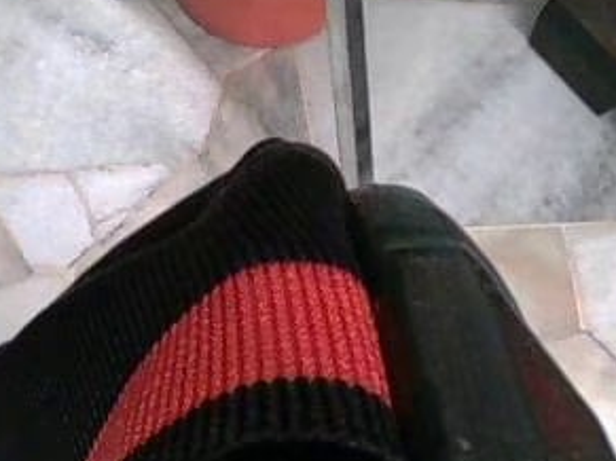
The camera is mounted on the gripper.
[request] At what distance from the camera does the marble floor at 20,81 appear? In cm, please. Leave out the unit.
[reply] 79.6
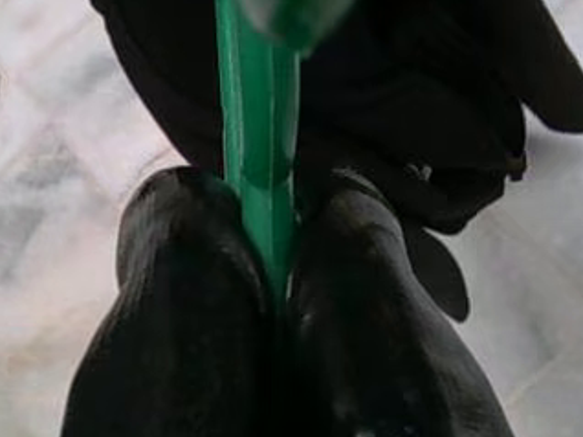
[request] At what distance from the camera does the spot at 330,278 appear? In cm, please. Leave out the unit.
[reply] 7.2
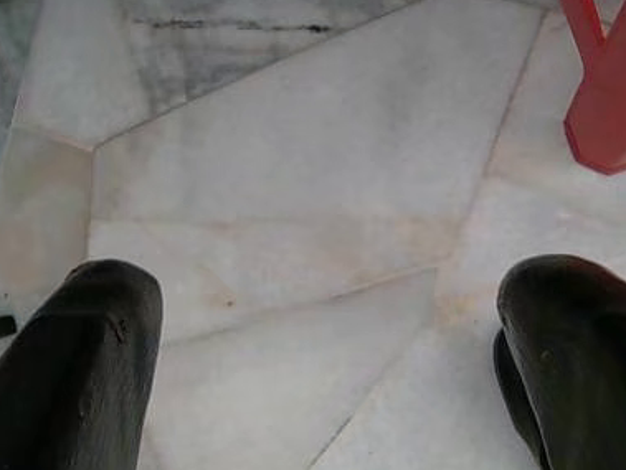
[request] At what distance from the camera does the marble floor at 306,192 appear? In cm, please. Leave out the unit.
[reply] 67.4
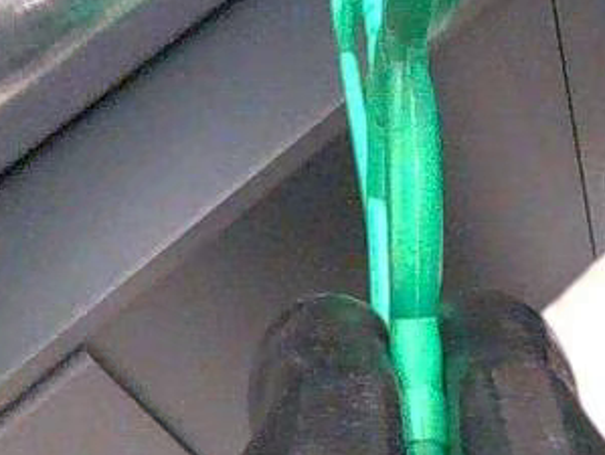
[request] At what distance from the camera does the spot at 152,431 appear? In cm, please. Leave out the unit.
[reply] 49.2
